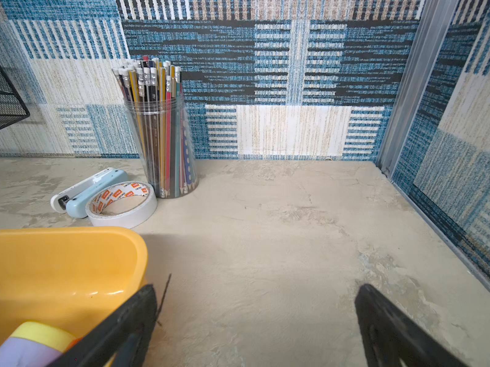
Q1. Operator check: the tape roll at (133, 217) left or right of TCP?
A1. left

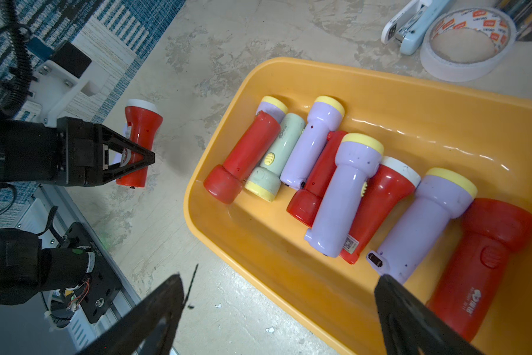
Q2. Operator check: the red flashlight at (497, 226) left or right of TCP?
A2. right

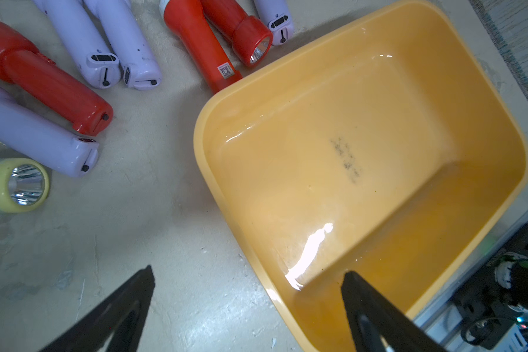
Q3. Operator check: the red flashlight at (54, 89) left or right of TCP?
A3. left

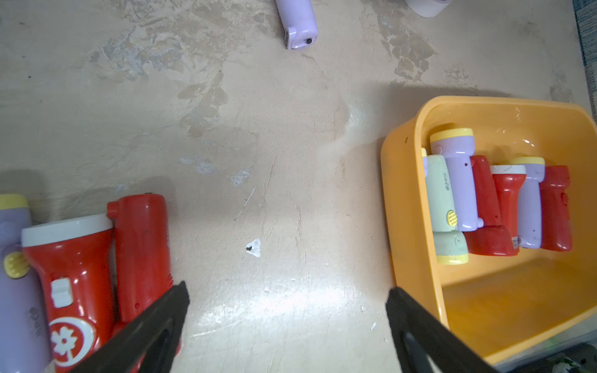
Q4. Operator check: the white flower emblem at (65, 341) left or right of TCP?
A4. left

